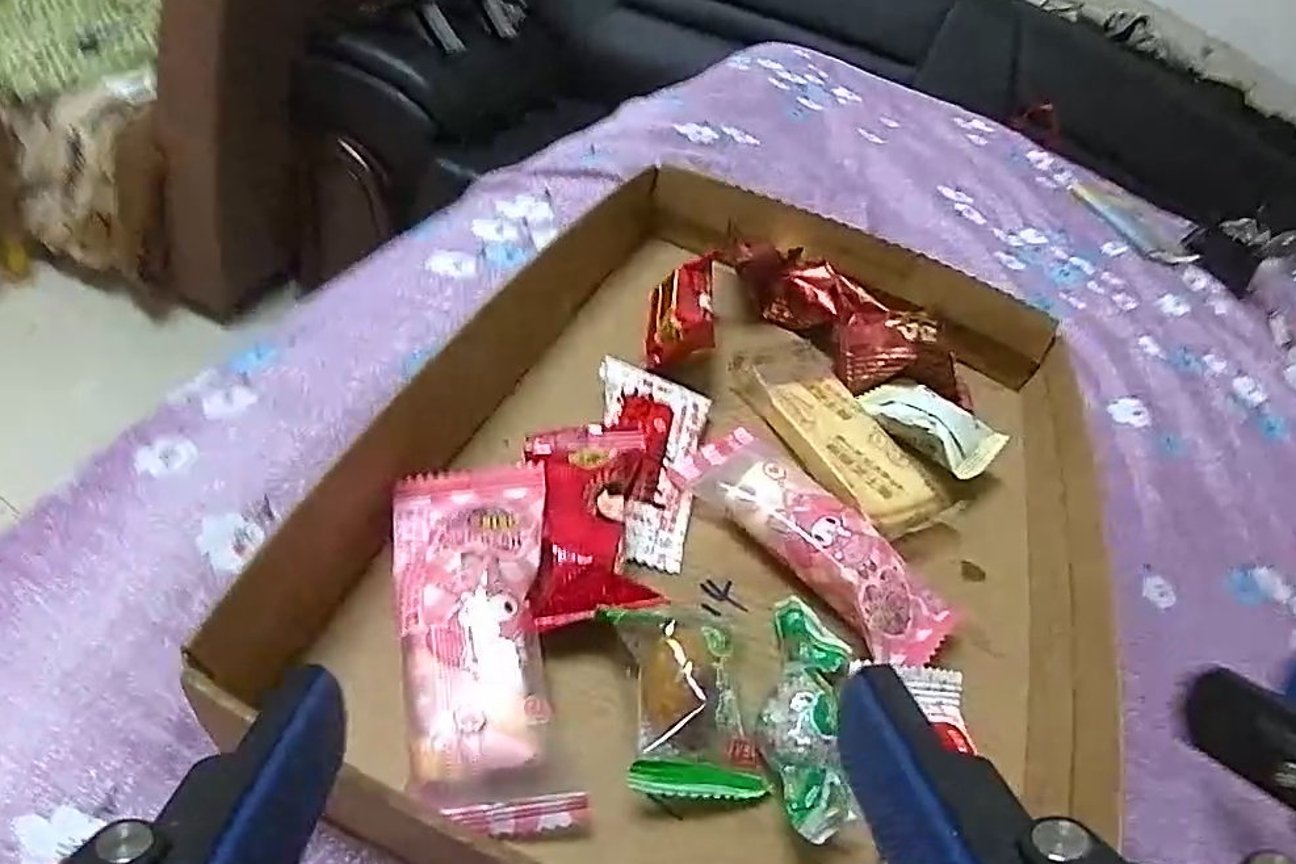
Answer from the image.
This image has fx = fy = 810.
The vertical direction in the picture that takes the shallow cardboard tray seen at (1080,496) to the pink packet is down.
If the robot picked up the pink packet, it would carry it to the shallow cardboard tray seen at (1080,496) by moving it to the right in the frame.
